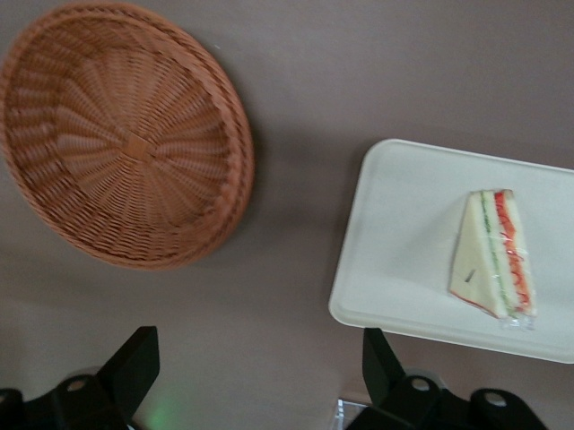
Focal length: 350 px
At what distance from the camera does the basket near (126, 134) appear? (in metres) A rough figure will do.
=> 0.42 m
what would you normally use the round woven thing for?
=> holding bread, fruit or small items
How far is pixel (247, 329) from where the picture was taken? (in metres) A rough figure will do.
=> 0.53 m
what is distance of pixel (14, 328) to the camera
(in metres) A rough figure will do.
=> 0.57 m
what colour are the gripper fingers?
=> black
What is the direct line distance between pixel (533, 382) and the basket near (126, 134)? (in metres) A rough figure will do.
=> 0.67 m
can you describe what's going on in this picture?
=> a round wicker basket sits on the left of a plain greyish surface, and a white tray with a wrapped sandwich wedge on it is on the right. two black gripper fingers poke in from the bottom edge. the basket looks empty and nothing is being held.
